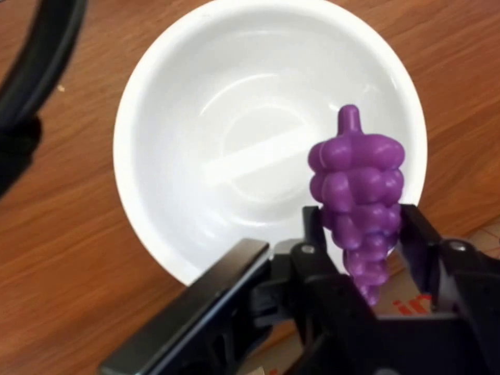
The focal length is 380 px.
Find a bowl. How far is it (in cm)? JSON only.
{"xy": [173, 157], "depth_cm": 28.5}
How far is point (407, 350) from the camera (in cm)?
8.4
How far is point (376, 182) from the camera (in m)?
0.150
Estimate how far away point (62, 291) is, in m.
0.308
